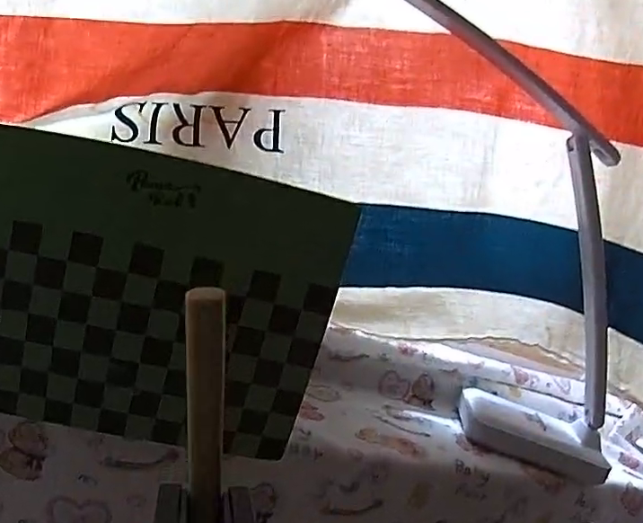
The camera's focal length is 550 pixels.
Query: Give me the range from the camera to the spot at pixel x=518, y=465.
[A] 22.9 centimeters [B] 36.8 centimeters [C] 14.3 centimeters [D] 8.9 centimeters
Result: B
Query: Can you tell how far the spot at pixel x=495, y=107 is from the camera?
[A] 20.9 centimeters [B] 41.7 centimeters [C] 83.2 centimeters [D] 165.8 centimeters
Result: B
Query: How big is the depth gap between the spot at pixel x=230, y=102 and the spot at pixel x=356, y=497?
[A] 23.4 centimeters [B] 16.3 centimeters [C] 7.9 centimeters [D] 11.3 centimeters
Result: C
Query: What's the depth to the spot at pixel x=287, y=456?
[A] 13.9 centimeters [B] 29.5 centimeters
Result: B
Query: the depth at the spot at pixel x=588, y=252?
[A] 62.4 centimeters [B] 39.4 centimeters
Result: B
